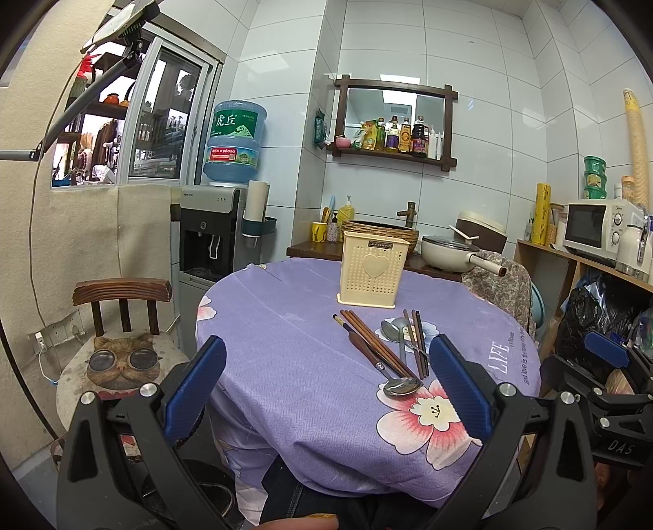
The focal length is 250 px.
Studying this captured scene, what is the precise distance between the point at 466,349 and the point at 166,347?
596 mm

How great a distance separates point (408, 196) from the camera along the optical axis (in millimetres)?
1386

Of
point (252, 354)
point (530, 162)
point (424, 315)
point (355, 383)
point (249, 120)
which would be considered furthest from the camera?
point (530, 162)

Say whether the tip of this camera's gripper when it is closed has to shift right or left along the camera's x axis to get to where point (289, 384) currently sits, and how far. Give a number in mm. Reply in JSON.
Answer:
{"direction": "left", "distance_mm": 45}

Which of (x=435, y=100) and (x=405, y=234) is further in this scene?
(x=435, y=100)

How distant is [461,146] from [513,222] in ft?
1.871

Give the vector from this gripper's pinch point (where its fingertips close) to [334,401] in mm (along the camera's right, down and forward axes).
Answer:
(9, 122, 126)

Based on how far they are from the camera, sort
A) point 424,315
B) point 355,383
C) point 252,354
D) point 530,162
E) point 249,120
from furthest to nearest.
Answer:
point 530,162 → point 249,120 → point 424,315 → point 252,354 → point 355,383

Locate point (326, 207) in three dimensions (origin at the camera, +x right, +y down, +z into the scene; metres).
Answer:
(0.001, -0.351, 1.525)

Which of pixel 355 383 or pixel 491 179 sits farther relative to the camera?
pixel 491 179

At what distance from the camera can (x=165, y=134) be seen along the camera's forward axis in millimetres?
917

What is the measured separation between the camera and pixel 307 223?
1.359m

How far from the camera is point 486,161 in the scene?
47.50 inches

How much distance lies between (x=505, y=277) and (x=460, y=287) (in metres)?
0.406

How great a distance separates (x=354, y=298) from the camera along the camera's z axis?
55.1cm

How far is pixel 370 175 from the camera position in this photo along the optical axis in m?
1.419

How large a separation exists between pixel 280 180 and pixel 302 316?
0.864 metres

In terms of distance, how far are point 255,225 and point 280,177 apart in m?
0.312

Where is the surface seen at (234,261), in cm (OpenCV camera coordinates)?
(-39.3, -1.1, 101.8)

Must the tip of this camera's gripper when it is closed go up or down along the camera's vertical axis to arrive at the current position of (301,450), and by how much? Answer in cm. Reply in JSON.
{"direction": "down", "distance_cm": 15.8}

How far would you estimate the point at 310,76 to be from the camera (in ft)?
3.283

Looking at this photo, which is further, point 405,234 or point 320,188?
point 320,188

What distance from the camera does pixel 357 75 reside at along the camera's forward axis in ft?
4.229

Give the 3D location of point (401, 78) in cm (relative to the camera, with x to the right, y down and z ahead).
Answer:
(47.5, -117.8, 122.4)

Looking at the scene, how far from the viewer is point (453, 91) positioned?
3.768 ft

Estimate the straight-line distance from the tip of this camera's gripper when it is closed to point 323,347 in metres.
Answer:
0.256

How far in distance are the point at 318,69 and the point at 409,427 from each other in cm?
146.1
